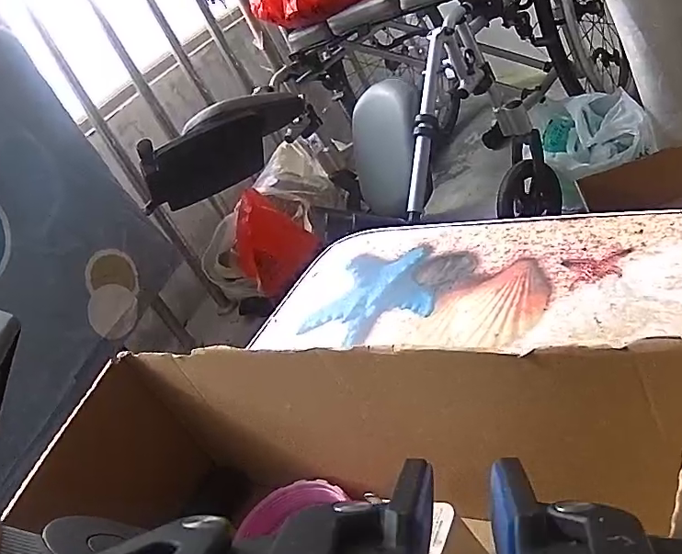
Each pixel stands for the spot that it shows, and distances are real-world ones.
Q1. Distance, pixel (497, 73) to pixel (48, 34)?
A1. 1.0 meters.

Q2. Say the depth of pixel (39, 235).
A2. 1.4 meters.

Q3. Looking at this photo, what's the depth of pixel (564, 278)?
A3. 0.4 meters.

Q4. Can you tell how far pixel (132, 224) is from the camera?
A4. 1.6 meters.

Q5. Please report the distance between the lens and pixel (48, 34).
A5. 1.4 meters.

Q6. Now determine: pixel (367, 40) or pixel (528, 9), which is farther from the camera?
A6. Pixel (367, 40).

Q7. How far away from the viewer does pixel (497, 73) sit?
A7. 1.4 meters.

